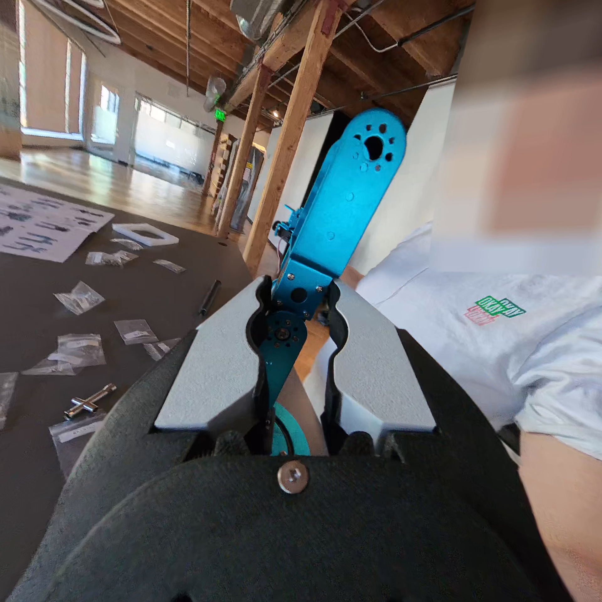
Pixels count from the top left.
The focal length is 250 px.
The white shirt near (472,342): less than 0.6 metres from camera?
Yes
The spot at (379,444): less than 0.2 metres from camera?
Yes
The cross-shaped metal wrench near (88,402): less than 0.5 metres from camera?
Yes
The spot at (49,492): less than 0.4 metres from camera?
Yes
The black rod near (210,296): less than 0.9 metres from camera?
Yes
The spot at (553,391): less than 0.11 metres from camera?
No
